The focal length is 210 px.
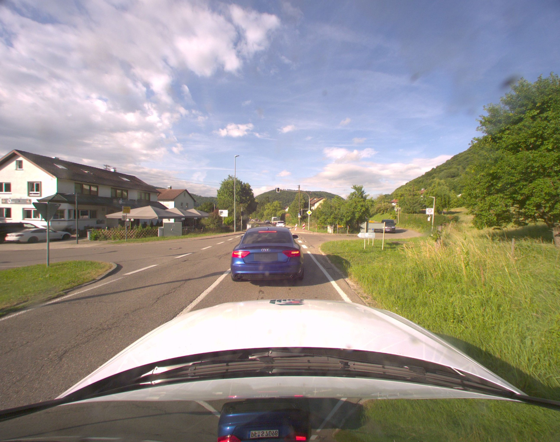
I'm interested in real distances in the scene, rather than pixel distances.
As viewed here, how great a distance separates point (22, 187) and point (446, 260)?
40911mm

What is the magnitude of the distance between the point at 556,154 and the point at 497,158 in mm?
1648

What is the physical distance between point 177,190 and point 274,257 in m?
54.7

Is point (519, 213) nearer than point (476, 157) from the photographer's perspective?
Yes

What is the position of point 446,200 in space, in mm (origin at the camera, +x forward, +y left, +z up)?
(39632, -30721, 3525)

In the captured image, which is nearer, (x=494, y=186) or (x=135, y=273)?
(x=135, y=273)

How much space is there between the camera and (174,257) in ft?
31.5

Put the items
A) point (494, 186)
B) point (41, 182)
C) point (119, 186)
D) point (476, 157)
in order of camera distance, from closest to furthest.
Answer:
point (494, 186)
point (476, 157)
point (41, 182)
point (119, 186)

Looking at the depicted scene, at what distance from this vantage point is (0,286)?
20.3ft

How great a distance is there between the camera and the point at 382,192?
256ft

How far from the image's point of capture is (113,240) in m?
21.6

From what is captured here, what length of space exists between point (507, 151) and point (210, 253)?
1539 cm

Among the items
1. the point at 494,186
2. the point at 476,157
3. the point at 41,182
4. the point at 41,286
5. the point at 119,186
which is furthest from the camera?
the point at 119,186

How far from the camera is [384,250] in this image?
37.3 ft

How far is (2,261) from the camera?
36.1 ft

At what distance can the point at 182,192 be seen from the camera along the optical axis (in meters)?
52.0

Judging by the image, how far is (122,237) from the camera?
2252 cm

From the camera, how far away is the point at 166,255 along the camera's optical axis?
1038 centimetres

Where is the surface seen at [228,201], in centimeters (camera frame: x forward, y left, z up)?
(5621, 1483, 474)

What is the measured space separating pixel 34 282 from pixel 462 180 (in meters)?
19.8

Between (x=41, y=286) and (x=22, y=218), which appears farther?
(x=22, y=218)

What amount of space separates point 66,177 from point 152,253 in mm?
24235

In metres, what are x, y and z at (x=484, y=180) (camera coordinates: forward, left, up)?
(9.63, -9.21, 1.80)
